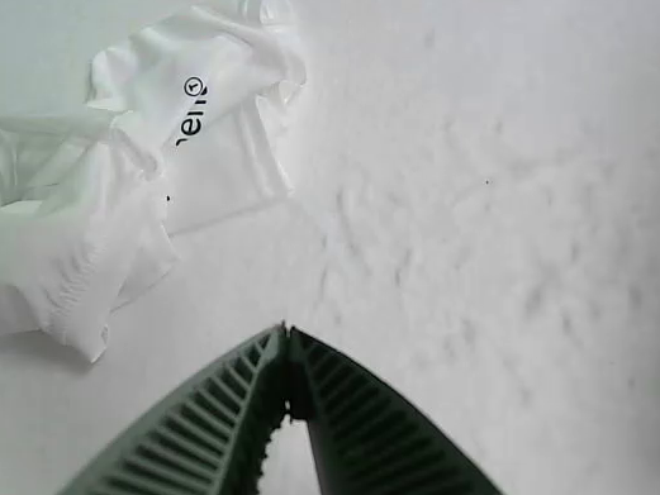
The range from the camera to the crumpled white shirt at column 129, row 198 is 0.315 m.
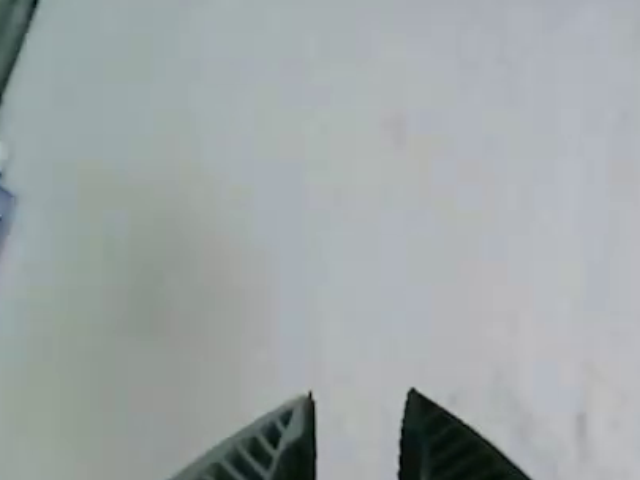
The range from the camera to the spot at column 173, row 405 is 0.388 m.
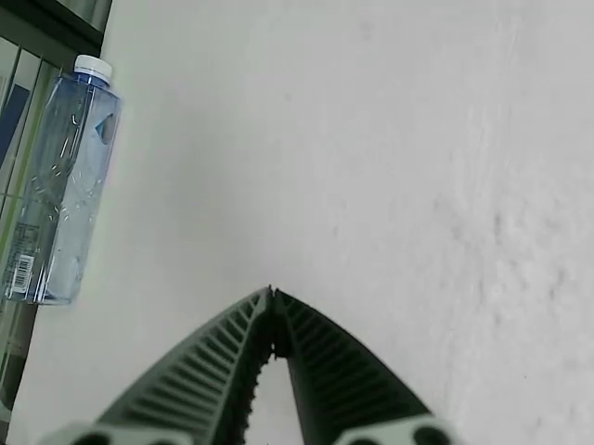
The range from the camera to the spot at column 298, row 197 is 0.347 m.
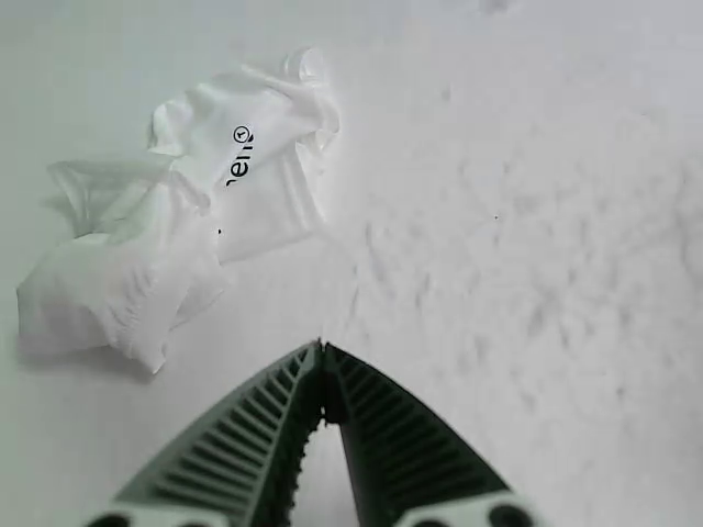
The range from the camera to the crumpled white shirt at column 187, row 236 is 0.317 m.
